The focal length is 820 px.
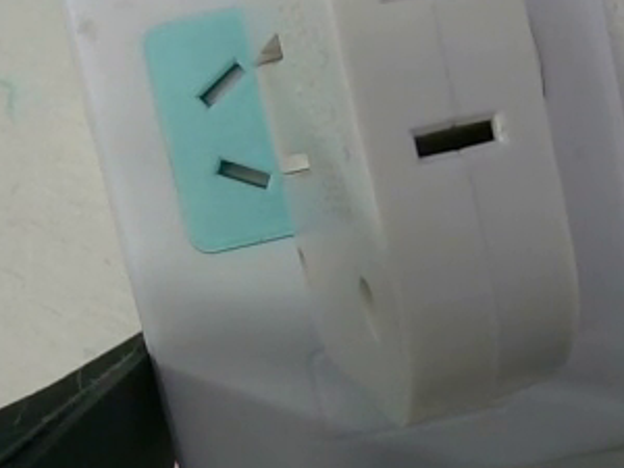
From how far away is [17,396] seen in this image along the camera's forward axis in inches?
8.42

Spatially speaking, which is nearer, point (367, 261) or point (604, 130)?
point (367, 261)

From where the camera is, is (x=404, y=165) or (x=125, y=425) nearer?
(x=404, y=165)

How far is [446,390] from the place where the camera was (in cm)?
8.3

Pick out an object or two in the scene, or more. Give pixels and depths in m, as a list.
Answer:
- white adapter (408, 92): 0.076 m

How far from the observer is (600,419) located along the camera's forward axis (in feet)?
0.384

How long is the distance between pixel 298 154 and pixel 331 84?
0.026 meters

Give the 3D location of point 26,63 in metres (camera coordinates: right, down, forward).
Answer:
(-0.063, -0.038, 0.194)

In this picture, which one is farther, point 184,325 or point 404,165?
point 184,325

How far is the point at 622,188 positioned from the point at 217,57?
62mm

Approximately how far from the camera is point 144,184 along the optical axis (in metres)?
0.124

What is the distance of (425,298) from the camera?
3.11 inches

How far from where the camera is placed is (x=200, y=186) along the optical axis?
4.84 inches

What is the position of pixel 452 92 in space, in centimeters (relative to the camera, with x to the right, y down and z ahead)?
(1.3, -1.3, 7.6)

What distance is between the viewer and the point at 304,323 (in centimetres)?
12.2

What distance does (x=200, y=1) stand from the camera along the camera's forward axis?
0.121 meters

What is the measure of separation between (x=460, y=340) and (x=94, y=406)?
2.09 inches

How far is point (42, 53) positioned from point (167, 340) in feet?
0.311
